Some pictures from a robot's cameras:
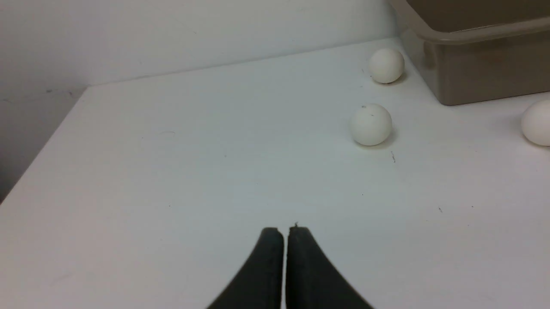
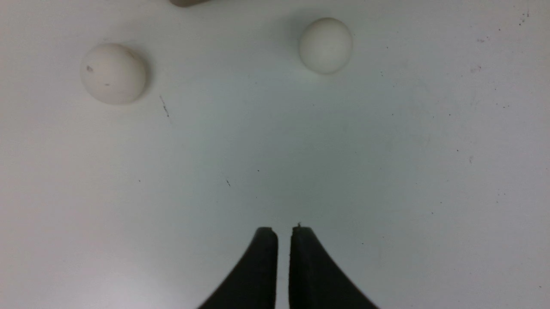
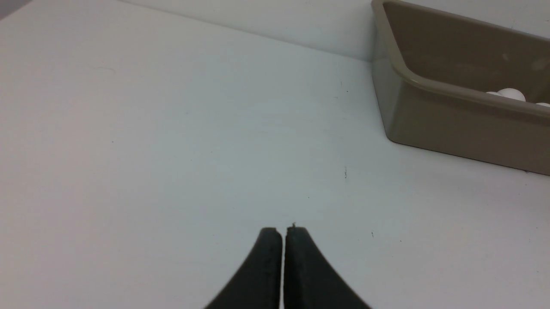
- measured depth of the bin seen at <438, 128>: 0.400 m.
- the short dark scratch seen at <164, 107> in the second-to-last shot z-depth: 0.284 m.
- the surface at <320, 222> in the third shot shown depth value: 0.316 m.
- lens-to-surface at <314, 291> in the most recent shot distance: 0.079 m.
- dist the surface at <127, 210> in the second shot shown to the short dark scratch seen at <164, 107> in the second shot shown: 0.078 m.
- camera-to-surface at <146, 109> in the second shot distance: 0.281 m.
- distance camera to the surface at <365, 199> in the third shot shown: 0.348 m.
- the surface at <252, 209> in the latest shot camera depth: 0.309 m.
